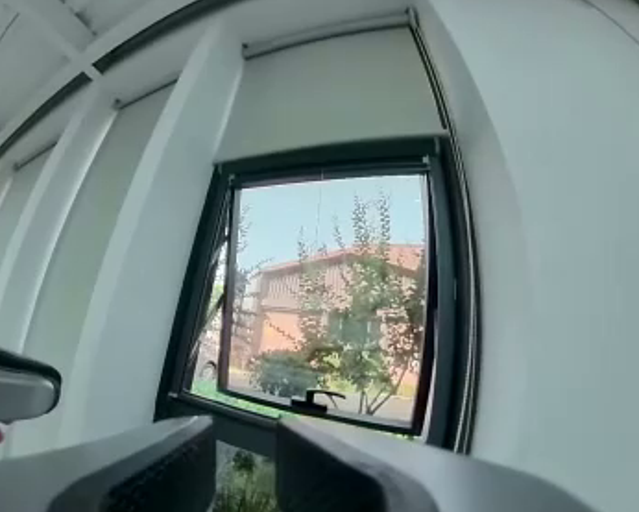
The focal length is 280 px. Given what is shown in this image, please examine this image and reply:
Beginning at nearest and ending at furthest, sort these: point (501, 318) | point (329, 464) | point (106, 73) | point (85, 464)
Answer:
1. point (85, 464)
2. point (329, 464)
3. point (501, 318)
4. point (106, 73)

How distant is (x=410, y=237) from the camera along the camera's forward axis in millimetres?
873

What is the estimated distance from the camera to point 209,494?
82 millimetres

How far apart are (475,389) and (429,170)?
568 millimetres

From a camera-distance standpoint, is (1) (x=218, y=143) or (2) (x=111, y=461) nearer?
(2) (x=111, y=461)

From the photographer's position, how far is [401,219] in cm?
89.2

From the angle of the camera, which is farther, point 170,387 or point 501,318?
point 170,387

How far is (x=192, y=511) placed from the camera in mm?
69

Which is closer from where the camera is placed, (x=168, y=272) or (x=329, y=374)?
(x=168, y=272)

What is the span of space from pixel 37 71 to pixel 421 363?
2.904 meters

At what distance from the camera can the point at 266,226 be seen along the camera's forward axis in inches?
38.86

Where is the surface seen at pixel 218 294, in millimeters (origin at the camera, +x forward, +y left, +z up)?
(932, 352, -137)

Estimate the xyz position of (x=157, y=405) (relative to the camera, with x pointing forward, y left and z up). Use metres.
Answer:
(0.628, 0.438, -0.428)

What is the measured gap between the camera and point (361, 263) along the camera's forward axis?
889 mm

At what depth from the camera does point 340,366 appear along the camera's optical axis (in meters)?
0.832

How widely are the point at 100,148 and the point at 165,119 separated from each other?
0.933 m

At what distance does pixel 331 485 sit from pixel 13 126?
329.9cm

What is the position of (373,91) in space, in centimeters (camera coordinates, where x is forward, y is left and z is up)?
(88.4, -19.8, 53.7)

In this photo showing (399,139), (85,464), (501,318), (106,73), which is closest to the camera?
(85,464)

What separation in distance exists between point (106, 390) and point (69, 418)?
0.114 metres

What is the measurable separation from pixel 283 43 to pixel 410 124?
2.507ft

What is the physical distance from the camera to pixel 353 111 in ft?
2.823

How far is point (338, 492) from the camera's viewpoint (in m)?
0.063
